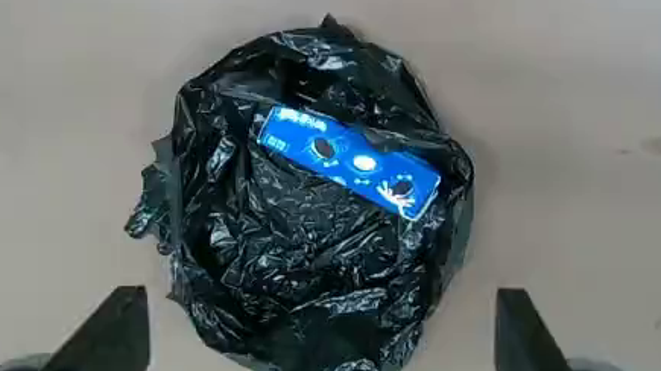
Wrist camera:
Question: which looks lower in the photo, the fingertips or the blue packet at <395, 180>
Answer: The fingertips.

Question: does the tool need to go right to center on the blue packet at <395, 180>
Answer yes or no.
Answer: Yes.

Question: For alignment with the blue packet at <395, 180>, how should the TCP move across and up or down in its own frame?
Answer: 39 millimeters right, 73 millimeters down.

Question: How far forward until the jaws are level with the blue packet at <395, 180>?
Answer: 409 millimeters.

